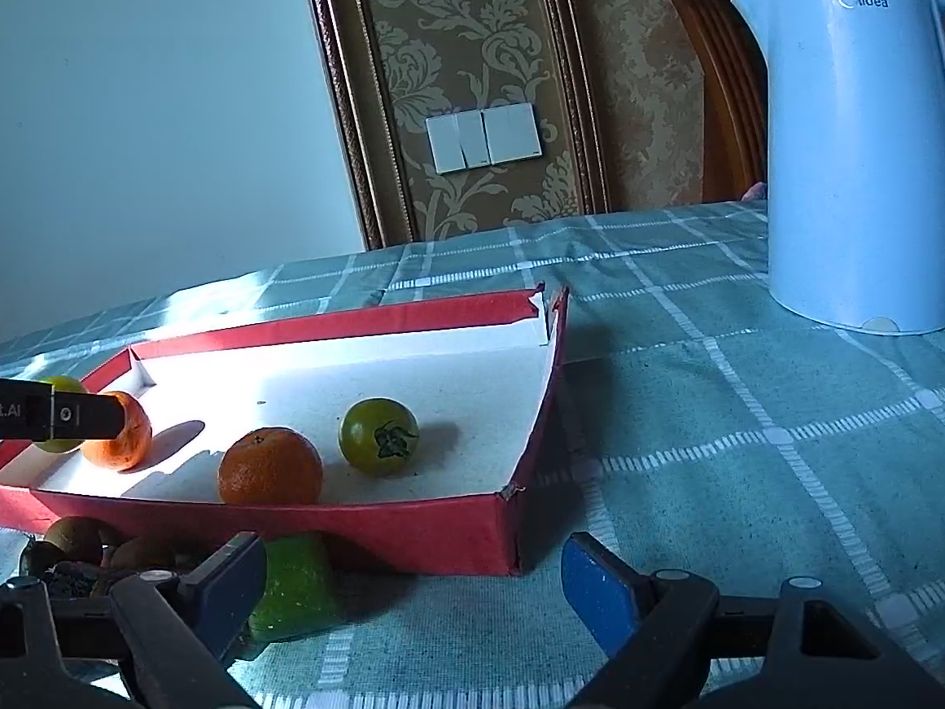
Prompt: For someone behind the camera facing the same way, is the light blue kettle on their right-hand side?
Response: yes

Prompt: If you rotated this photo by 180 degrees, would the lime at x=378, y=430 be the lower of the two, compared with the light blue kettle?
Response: no

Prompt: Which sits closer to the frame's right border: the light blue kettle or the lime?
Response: the light blue kettle

